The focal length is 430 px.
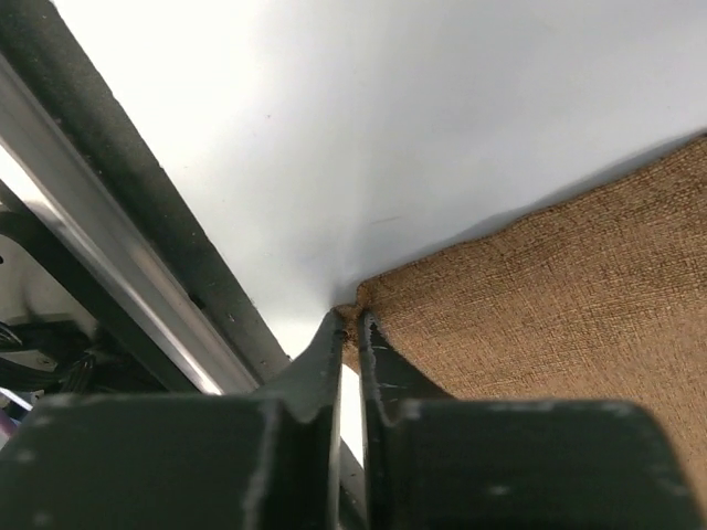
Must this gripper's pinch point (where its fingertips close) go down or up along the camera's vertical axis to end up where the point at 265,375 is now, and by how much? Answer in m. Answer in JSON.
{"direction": "down", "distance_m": 0.040}

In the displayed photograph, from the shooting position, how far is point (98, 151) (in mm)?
139

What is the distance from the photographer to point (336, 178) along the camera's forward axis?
0.370 feet

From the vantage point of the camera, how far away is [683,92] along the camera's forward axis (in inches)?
3.47

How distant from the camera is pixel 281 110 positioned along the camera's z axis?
0.337 feet

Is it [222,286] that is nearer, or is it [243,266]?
[243,266]

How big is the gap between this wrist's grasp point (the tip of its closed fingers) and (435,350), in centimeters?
3.4

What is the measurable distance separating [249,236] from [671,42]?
109mm

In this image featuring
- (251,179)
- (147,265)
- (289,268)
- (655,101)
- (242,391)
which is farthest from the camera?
(242,391)

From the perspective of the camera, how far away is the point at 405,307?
14.1cm

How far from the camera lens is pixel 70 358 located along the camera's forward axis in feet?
0.601

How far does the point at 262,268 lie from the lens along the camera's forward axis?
0.456 feet

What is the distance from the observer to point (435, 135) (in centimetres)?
10.1

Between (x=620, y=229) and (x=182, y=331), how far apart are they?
6.23 inches

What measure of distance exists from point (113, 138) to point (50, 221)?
1.37 inches

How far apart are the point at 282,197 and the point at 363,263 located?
31mm

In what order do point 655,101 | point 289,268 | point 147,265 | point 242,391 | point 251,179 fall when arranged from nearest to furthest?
1. point 655,101
2. point 251,179
3. point 289,268
4. point 147,265
5. point 242,391

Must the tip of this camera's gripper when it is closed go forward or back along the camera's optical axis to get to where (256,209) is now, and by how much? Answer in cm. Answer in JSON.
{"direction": "back", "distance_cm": 2.6}

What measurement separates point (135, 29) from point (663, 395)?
0.638ft

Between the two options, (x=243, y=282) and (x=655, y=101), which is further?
(x=243, y=282)

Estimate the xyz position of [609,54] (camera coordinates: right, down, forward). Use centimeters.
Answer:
(5.0, -4.0, 8.5)

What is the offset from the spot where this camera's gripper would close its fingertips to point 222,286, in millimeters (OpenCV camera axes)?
(-51, -8, 26)

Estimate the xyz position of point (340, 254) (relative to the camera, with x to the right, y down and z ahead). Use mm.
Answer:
(-4, -2, 130)

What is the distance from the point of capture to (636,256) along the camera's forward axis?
0.378 feet

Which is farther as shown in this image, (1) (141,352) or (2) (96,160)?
(1) (141,352)

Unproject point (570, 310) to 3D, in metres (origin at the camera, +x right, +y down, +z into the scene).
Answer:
(0.066, 0.015, 0.132)

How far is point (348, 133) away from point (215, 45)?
0.034 meters
